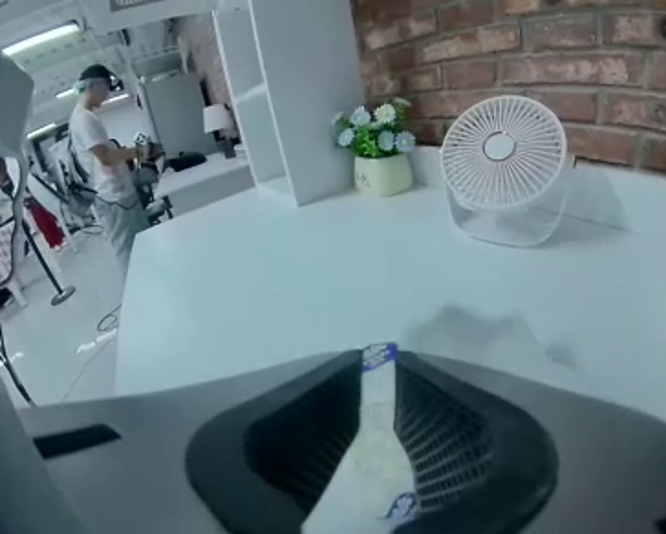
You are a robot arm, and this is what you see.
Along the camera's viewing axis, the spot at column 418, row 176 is 21.4 inches out.
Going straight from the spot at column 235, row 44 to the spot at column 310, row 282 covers 26.4 inches.
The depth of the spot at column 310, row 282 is 14.2 inches.
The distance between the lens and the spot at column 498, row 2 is 10.9 inches.
